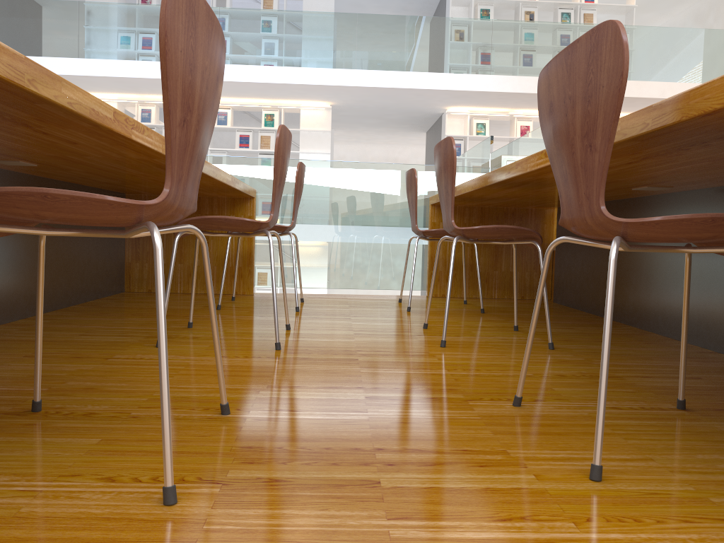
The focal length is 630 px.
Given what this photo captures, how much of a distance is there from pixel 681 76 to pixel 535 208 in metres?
6.24

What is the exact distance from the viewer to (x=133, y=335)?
2105mm

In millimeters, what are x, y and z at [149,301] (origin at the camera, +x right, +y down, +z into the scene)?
(-1059, 150, 3125)

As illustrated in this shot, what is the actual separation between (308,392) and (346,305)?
182 cm

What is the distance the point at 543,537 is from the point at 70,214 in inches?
28.7

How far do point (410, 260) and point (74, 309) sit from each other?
1.91m

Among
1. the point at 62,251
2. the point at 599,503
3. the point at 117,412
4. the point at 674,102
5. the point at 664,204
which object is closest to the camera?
the point at 599,503

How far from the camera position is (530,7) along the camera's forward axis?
31.6ft

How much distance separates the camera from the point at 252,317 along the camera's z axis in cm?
266

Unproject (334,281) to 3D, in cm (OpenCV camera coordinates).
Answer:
(-16, 6, 378)

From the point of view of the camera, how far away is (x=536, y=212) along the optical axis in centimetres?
379

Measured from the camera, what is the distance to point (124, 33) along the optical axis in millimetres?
8226

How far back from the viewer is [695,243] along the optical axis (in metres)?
1.27

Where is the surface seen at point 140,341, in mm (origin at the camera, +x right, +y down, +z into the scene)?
(-708, 222, 2002)

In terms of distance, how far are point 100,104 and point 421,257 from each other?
2.77m

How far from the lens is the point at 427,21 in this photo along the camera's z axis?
838cm

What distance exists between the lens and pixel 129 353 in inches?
70.5

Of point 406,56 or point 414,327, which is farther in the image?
point 406,56

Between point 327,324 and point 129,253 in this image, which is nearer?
point 327,324

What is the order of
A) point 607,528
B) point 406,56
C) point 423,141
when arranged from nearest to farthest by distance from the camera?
point 607,528 → point 406,56 → point 423,141

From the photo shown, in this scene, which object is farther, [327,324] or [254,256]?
[254,256]

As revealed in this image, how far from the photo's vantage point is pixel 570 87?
107cm

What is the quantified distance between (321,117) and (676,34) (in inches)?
199
